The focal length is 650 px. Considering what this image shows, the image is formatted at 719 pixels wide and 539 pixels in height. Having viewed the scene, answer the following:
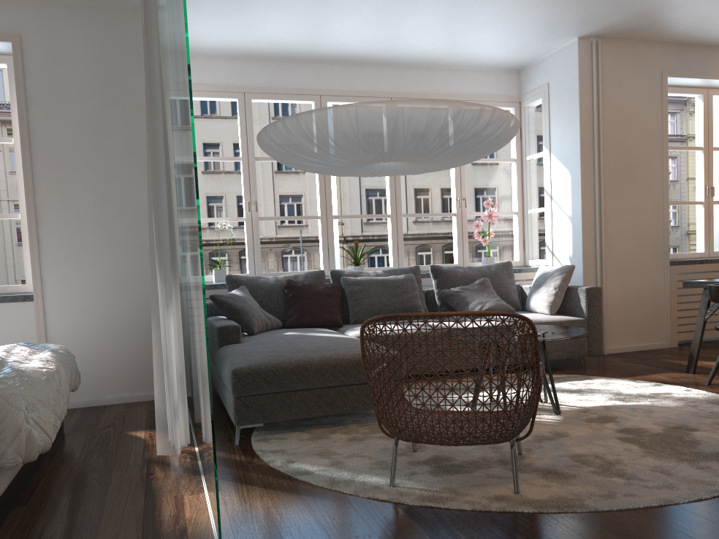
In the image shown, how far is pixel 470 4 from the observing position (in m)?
4.92

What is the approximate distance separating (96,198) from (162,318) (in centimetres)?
197

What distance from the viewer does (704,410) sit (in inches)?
138

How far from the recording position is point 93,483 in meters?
2.78

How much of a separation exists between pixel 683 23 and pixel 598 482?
4.54m

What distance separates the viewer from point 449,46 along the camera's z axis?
19.1 feet

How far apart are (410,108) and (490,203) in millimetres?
3392

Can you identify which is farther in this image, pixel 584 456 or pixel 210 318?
pixel 210 318

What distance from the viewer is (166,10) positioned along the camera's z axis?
10.6 feet

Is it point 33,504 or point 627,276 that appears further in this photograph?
point 627,276

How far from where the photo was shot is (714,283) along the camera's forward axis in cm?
447

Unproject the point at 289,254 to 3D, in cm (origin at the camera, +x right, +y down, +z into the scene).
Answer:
(-641, -134, 5970)

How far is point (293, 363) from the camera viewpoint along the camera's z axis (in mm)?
3409

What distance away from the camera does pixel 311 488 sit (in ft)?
8.49

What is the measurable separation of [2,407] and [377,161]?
6.92ft

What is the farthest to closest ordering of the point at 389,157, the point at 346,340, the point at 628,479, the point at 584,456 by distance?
1. the point at 346,340
2. the point at 389,157
3. the point at 584,456
4. the point at 628,479

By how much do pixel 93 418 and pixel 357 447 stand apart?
6.55 ft

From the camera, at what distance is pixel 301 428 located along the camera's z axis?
3.57m

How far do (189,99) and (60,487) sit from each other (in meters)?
1.82

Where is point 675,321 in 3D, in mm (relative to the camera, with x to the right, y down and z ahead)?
(2976, 493, 6038)

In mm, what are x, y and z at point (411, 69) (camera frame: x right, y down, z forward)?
(499, -1896, 6307)

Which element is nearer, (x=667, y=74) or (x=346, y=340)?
(x=346, y=340)

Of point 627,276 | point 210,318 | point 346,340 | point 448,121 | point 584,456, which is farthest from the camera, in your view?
point 627,276
